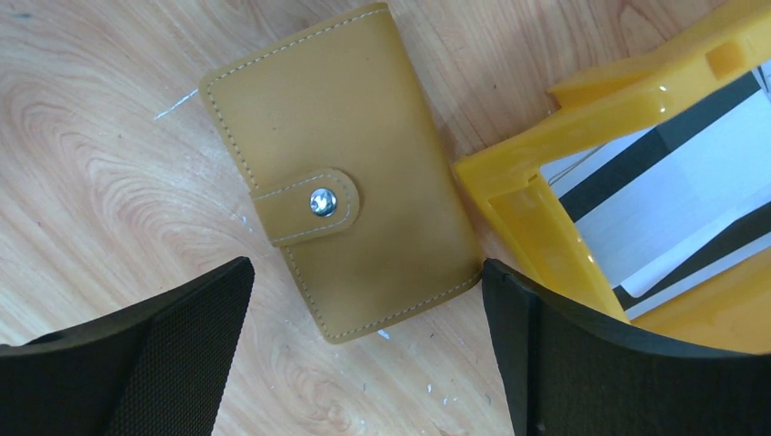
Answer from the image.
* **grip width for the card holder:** 0.07 m
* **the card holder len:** 0.10 m
